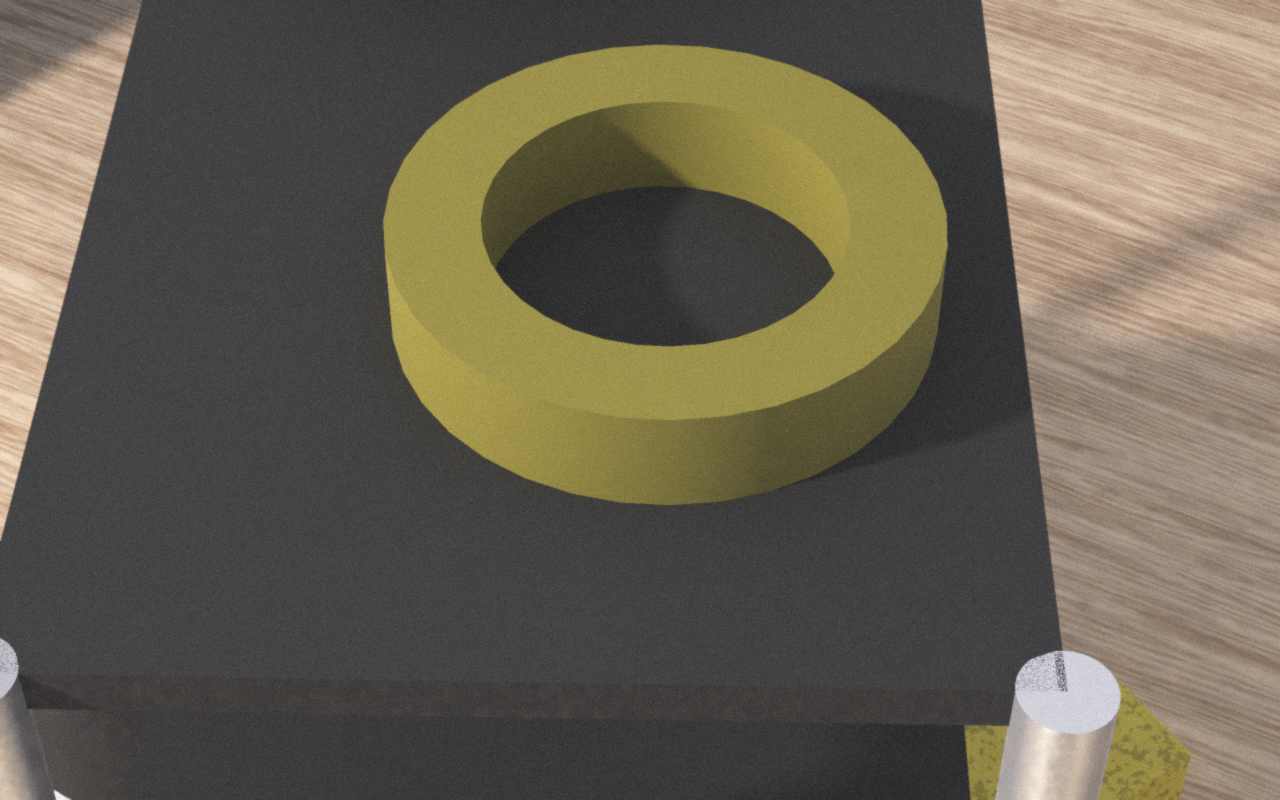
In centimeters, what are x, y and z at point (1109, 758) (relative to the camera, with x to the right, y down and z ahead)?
(19.9, 15.2, 107.3)

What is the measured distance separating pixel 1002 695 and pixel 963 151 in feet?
0.506

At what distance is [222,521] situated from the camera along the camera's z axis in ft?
1.619

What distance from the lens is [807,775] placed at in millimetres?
614

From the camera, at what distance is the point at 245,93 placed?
0.587 meters

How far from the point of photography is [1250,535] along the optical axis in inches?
47.81

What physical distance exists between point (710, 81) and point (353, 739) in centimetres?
18.9

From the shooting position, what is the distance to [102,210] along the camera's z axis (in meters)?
0.558

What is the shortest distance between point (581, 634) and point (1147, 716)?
0.663m

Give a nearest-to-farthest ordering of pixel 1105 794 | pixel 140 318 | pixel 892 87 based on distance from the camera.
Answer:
pixel 140 318 → pixel 892 87 → pixel 1105 794

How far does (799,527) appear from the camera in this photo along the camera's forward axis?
493 mm

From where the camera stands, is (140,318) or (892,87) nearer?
(140,318)

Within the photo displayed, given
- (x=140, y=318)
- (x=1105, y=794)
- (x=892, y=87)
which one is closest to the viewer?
(x=140, y=318)

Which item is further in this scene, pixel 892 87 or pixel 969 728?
pixel 969 728

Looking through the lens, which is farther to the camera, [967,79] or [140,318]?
[967,79]

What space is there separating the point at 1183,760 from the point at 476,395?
0.655 metres

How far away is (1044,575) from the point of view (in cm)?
48.4

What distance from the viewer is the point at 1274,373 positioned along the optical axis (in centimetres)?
129.2

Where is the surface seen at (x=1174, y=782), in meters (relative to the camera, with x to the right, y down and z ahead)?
(0.229, 0.164, 1.083)

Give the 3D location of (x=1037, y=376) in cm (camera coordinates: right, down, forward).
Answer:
(20.3, -1.2, 129.0)

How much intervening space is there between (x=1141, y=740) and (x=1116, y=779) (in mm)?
24

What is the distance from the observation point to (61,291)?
1333 millimetres

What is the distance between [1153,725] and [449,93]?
23.72 inches
